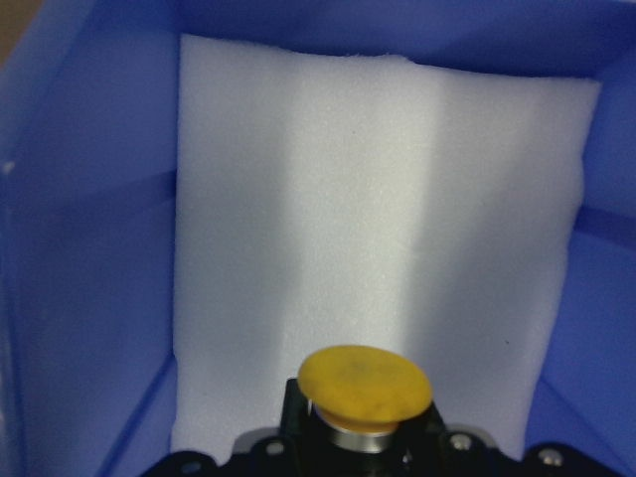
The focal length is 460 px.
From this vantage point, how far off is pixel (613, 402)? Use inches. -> Roughly 7.0 in.
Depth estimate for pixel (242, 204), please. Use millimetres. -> Roughly 200 mm.
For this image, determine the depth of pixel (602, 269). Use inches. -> Roughly 7.5 in.
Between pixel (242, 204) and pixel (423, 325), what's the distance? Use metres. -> Roughly 0.100 m.
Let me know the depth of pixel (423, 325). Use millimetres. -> Roughly 215 mm.
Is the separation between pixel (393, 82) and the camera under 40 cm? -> Yes.
